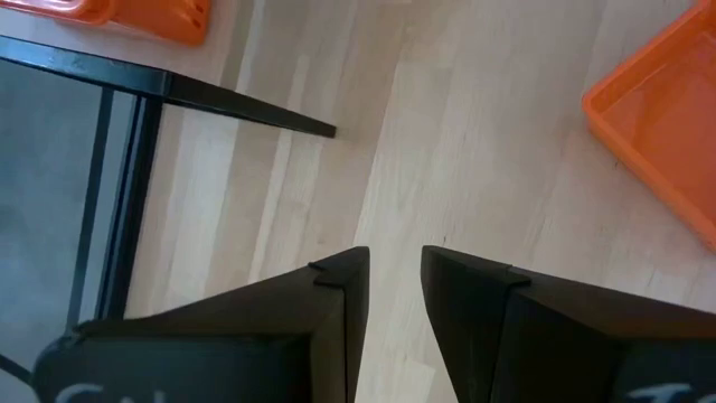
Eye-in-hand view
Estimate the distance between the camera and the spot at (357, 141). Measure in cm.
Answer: 31.4
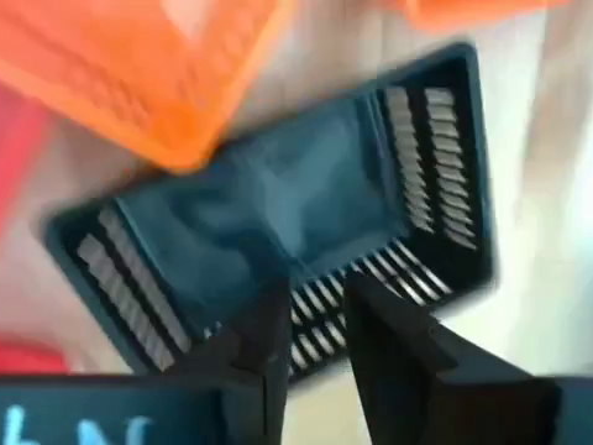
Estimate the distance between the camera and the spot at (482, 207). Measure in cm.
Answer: 18.4
